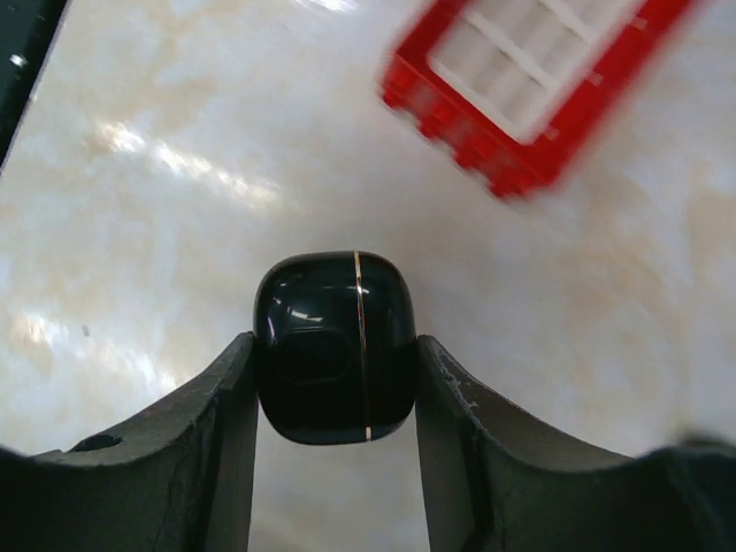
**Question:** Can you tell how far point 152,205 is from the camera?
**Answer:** 0.170 m

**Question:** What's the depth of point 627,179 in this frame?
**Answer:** 0.185 m

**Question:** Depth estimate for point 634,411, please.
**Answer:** 0.194 m

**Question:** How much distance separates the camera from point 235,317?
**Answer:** 0.176 m

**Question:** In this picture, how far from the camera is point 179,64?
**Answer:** 0.167 m

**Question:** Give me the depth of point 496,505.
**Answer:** 0.066 m

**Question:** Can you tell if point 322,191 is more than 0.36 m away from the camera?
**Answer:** no

